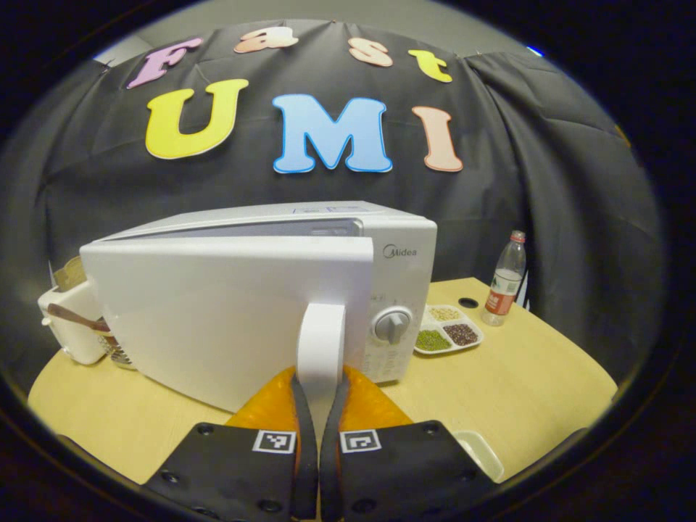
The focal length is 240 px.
[request] Which is farther out, point (454, 341) or point (454, 233)? Return JSON.
[reply] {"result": "point (454, 233)"}
[request] What's the camera's distance to the white microwave at (395, 250)? [mm] Return JSON.
[reply] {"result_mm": 213}
[request] At what distance from the camera does the plastic bottle appear? [mm] Return JSON.
[reply] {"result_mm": 405}
